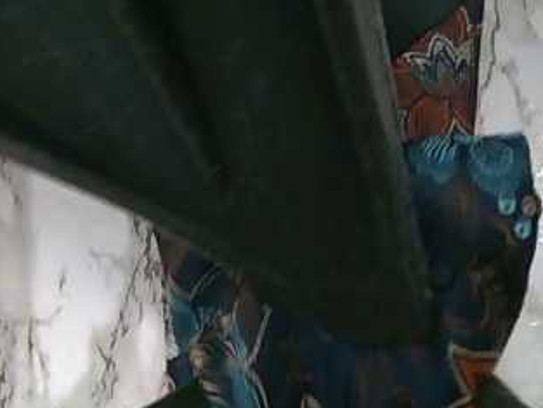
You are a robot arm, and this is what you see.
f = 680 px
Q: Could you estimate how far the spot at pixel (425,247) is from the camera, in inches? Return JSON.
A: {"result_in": 3.8}
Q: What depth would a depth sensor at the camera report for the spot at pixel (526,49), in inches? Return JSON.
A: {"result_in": 6.2}
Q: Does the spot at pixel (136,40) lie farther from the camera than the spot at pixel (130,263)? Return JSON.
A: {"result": false}
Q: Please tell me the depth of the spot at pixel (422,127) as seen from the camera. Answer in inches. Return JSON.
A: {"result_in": 4.2}
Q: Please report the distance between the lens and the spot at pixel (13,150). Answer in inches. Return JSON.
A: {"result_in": 3.6}
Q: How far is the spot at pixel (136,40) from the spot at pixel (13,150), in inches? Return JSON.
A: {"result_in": 0.9}
